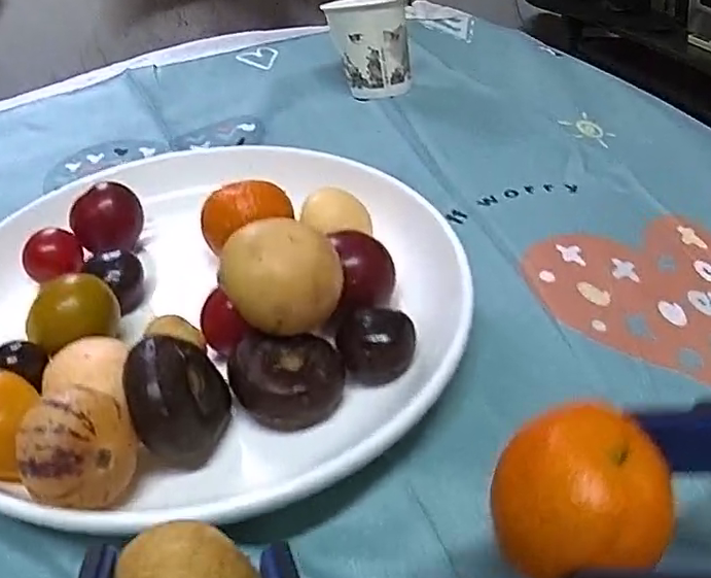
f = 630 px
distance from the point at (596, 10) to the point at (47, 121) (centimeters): 107.1
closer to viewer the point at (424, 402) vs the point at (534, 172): point at (424, 402)
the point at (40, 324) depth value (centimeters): 23.8
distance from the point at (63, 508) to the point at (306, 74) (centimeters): 46.4
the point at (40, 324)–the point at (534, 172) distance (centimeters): 31.3
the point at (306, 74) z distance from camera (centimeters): 55.1
